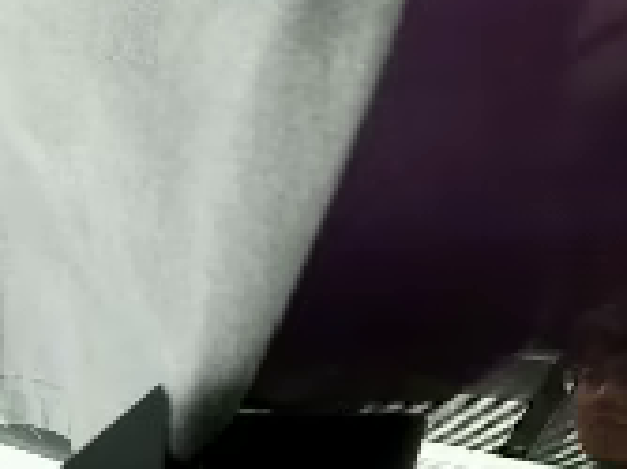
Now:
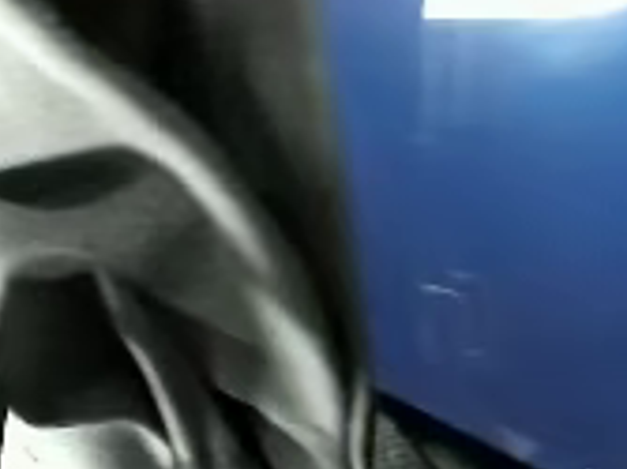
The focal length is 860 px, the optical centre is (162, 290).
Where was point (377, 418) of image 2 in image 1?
on the gripper
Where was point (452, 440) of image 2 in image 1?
on the gripper
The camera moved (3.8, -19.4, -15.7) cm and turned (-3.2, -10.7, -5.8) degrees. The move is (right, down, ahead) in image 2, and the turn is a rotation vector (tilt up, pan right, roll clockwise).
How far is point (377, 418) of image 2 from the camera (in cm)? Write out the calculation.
Same point in image 1: it moves with the camera, so can't triangulate
Depth by eye ≈ 15.6 cm
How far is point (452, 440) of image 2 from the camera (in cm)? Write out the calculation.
Same point in image 1: it moves with the camera, so can't triangulate
Depth by eye ≈ 13.6 cm
